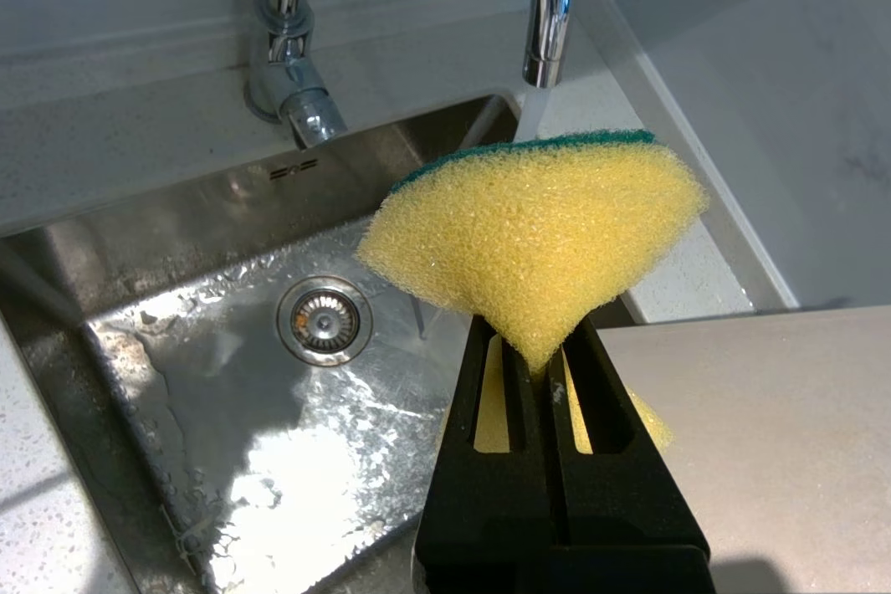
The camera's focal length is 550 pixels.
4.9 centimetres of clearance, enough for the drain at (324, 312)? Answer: nope
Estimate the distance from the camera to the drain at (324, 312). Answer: 64.9 centimetres
